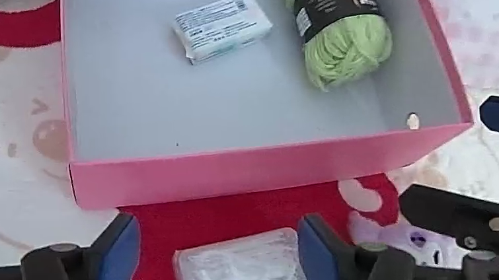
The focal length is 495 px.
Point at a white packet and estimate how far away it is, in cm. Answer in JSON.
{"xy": [222, 27], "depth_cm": 41.9}
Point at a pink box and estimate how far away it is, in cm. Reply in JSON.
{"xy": [263, 165], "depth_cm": 31.5}
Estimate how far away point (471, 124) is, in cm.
32.8
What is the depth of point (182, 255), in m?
0.33
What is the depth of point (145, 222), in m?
0.36
